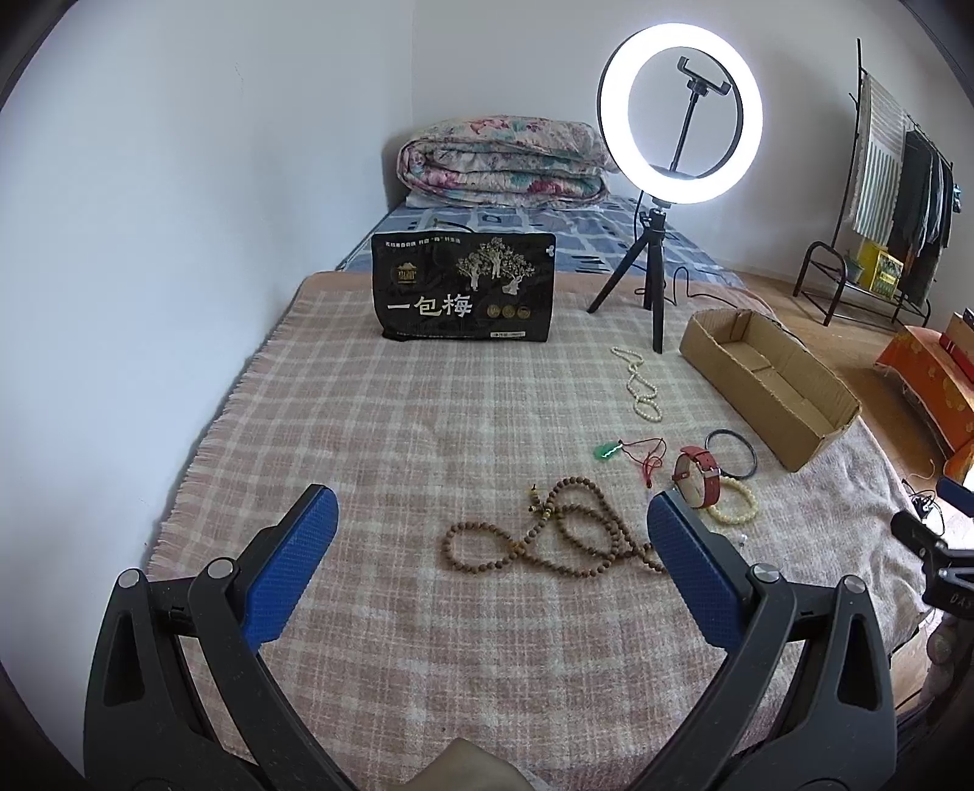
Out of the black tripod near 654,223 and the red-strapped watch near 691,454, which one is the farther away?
Farther: the black tripod
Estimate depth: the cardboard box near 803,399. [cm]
I'd say 41.1 centimeters.
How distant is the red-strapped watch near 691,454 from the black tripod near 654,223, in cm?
Around 33.0 centimeters, point to point.
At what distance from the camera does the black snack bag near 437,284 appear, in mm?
Close to 472 millimeters.
